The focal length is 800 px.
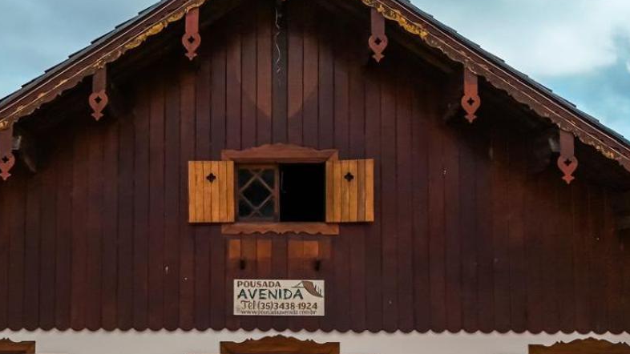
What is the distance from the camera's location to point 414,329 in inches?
357

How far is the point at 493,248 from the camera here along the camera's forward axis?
9.30m

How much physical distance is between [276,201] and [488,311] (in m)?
2.70

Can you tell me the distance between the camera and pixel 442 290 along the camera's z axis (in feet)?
30.1

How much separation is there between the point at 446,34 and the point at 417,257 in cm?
247

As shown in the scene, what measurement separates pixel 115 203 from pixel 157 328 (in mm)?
1520

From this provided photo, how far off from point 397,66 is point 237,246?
2.81 meters

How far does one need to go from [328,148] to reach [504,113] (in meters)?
2.04

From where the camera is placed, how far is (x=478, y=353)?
29.9 feet

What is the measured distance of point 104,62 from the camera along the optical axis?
8.29 m

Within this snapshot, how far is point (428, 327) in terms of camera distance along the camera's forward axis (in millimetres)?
9091

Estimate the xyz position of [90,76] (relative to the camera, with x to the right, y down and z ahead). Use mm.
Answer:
(-2437, -1097, 8591)

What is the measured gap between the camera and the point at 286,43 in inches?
378

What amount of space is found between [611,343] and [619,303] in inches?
17.7

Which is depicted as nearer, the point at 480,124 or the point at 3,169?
the point at 3,169

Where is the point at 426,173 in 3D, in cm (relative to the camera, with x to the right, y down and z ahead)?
(126, -3, 942)

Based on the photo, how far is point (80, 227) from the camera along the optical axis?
8.96 m

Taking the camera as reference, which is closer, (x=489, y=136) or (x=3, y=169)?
(x=3, y=169)

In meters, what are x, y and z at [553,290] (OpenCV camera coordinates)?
(2.67, 1.29, 9.29)

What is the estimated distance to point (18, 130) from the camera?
8.44 meters
